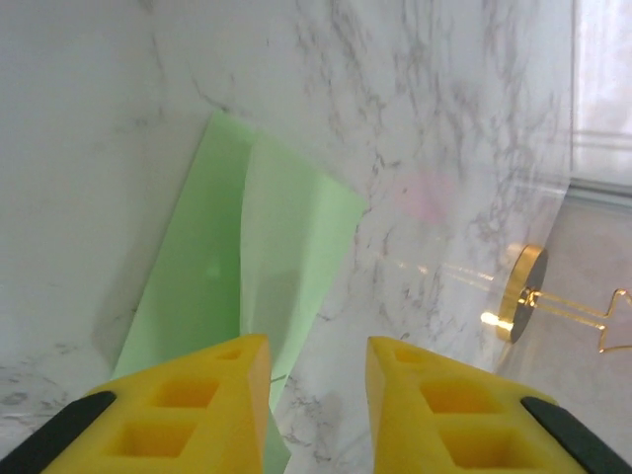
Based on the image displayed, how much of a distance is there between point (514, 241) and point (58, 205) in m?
0.513

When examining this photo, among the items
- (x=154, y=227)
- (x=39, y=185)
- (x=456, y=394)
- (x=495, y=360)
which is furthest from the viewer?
(x=495, y=360)

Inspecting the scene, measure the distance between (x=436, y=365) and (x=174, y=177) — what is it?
0.098 metres

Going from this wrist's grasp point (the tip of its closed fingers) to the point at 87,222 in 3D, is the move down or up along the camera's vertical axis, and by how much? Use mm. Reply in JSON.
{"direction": "up", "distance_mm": 33}

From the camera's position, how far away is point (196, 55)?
0.396 ft

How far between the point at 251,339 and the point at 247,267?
7.6cm

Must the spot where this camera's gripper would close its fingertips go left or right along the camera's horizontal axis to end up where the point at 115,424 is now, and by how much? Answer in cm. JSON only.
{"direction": "left", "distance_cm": 3.0}

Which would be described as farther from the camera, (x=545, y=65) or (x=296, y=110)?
(x=545, y=65)

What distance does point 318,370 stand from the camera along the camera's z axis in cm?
22.6

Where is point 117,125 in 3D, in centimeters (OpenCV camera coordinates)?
(-5.6, -3.1, 10.9)

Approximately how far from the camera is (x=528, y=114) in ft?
1.295

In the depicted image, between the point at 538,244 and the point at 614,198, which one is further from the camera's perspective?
the point at 614,198

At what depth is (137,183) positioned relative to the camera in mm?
118

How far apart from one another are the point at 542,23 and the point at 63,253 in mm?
422

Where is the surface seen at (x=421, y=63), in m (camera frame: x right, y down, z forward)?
(0.060, -0.097, 0.218)

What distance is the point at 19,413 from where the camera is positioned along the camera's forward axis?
0.363 feet

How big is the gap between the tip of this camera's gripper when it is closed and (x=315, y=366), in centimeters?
13.5

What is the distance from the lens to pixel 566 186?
668 mm

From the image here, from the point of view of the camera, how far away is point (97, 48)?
0.330 feet

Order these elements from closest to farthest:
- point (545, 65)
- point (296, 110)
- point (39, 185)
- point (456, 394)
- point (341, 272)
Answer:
point (456, 394) → point (39, 185) → point (296, 110) → point (341, 272) → point (545, 65)

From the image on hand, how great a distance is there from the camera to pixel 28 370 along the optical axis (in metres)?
0.109

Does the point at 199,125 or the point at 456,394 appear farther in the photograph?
the point at 199,125

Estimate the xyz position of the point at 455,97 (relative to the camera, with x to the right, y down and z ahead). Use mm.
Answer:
(96, -94, 261)

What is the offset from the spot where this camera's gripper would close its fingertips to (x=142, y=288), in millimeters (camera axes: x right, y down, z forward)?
(-59, -12, 34)

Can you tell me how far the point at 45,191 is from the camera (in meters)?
0.101

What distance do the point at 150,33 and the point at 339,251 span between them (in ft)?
0.433

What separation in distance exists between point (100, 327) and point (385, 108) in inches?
6.51
